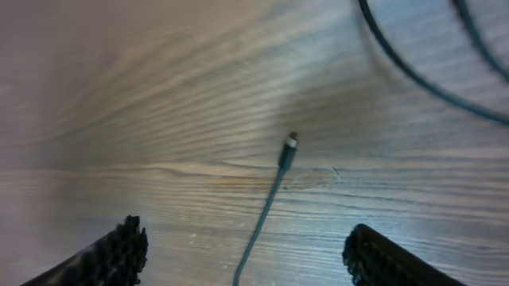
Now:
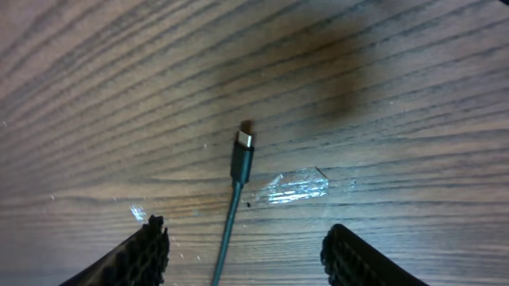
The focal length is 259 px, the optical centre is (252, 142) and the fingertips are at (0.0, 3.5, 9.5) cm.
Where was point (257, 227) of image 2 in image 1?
[288, 205]
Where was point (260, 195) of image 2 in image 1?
[294, 182]
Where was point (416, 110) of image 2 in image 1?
[398, 138]
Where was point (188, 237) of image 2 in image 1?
[238, 207]
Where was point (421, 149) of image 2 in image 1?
[400, 163]
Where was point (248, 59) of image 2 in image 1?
[301, 96]
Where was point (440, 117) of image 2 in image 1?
[412, 144]
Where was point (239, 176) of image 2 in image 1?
[283, 166]
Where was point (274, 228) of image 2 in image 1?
[300, 207]
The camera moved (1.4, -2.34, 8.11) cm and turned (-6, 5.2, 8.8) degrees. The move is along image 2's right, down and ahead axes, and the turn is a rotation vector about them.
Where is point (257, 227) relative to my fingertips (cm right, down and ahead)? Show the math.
Match in image 1: (288, 205)
Lens distortion: small
Without the rotation = (288, 205) rotated by (6, -5.2, -8.8) degrees = (271, 172)
Disparity in y = 172 - 227 = -55 px
Pixels from centre = 172 - 142 = 30 px
Depth = (focal length * move down - pixels from centre * move ahead) / disparity = (259 * (-2.34) - 30 * 8.11) / (-55) = (-606.06 - 243.3) / (-55) = -849.36 / (-55) = 15.4 cm
Right of the camera = (x - centre x) * depth / focal length = (257 - 252) * 15.4 / 259 = 0.3 cm
Down from the camera = (y - centre y) * depth / focal length = (227 - 142) * 15.4 / 259 = 5.1 cm
From the fingertips = (right, down, depth) - fingertips = (0.3, 5.1, 15.4) - (0.0, 3.5, 9.5) = (0.3, 1.6, 5.9) cm
Would the fingertips close on that exact spot? no
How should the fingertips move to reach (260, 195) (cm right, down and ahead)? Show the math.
Match in image 1: (294, 182)
Lens distortion: small
Without the rotation = (294, 182) rotated by (6, -5.2, -8.8) degrees = (273, 149)
Disparity in y = 149 - 195 = -46 px
Pixels from centre = 149 - 142 = 7 px
Depth = (focal length * move down - pixels from centre * move ahead) / disparity = (259 * (-2.34) - 7 * 8.11) / (-46) = (-606.06 - 56.77) / (-46) = -662.83 / (-46) = 14.4 cm
Right of the camera = (x - centre x) * depth / focal length = (260 - 252) * 14.4 / 259 = 0.4 cm
Down from the camera = (y - centre y) * depth / focal length = (195 - 142) * 14.4 / 259 = 2.9 cm
From the fingertips = (right, down, depth) - fingertips = (0.4, 2.9, 14.4) - (0.0, 3.5, 9.5) = (0.4, -0.6, 4.9) cm
Would the fingertips close on that exact spot? no
